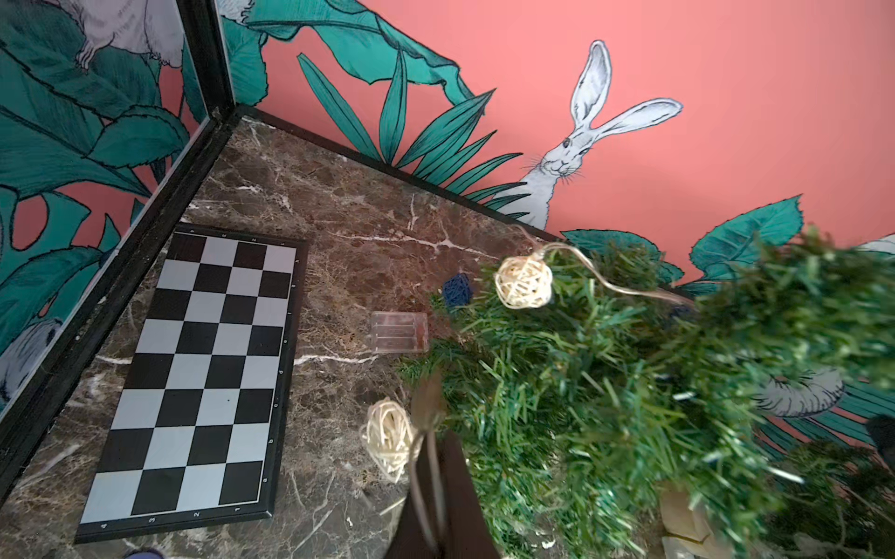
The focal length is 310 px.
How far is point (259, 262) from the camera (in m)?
0.379
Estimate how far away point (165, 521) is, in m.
0.270
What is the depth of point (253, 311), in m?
0.356
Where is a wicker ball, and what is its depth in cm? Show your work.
Pixel: (523, 278)
Edge pixels: (495, 285), (551, 279)
Size in the image = √((551 − 495)² + (285 − 279)²) = 56 px
Real size ≈ 3.1 cm
Distance = focal length × real size ÷ size in the image = 310 × 3.1 ÷ 56 = 17.2 cm
